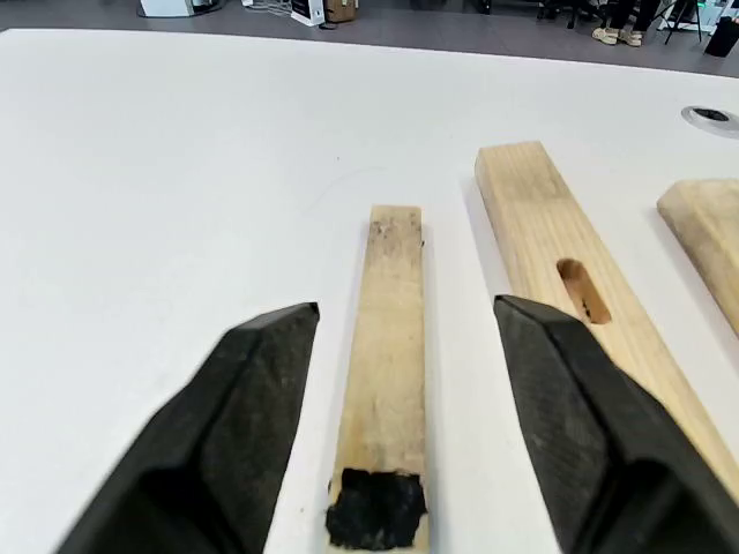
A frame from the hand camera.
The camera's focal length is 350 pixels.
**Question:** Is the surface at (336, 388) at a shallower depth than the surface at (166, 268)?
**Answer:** Yes

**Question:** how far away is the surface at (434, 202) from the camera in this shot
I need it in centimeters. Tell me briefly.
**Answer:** It's roughly 23.2 centimetres from the lens.

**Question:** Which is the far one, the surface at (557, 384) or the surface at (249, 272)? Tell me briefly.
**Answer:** That would be the surface at (249, 272).

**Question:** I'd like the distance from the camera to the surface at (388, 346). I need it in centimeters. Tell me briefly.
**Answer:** Roughly 14.0 centimetres from the viewpoint.

